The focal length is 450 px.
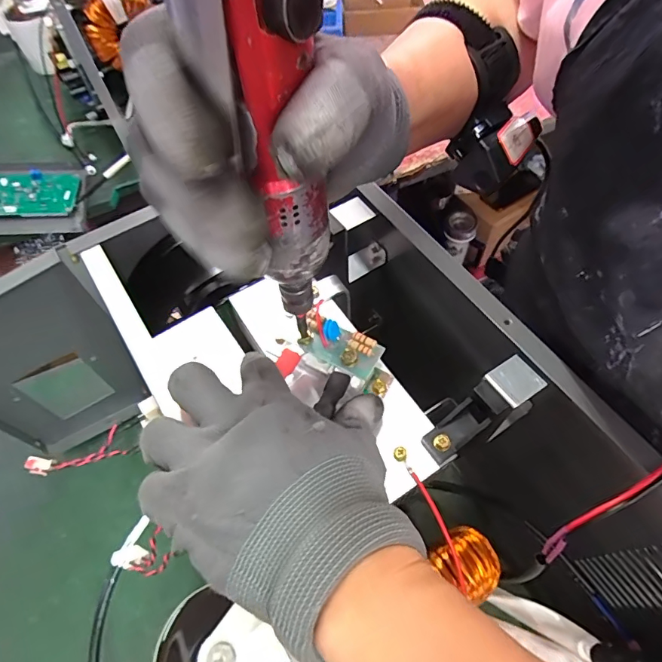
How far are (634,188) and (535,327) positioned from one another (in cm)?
14.3

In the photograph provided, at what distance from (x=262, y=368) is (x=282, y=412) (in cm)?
4.1

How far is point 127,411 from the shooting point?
503 mm

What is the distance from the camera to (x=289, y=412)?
21.4cm

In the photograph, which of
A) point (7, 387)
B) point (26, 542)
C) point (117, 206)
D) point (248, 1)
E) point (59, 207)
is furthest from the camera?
point (117, 206)

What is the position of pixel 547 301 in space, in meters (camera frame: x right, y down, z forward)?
(0.146, -0.020, 0.300)

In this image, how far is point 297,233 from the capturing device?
0.605 ft

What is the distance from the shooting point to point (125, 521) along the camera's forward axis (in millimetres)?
449

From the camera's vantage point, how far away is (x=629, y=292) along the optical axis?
0.604 ft

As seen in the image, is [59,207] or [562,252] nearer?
[562,252]

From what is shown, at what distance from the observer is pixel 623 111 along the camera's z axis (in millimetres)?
169

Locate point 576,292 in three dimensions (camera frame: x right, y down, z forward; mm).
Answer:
(126, -19, 227)

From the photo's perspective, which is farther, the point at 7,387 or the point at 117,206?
the point at 117,206

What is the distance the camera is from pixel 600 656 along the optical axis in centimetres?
27.7

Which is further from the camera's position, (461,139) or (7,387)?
(7,387)

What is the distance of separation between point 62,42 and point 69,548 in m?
0.66

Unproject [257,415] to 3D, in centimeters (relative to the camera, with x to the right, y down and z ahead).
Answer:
(-3.5, 4.0, 21.0)

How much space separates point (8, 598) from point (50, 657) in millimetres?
67

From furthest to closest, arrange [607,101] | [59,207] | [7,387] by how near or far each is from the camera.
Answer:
[59,207] > [7,387] > [607,101]

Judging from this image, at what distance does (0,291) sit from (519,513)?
16.69 inches

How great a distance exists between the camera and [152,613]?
40.4 cm

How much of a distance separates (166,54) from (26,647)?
0.50 meters

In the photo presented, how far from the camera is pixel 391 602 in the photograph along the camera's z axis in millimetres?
148
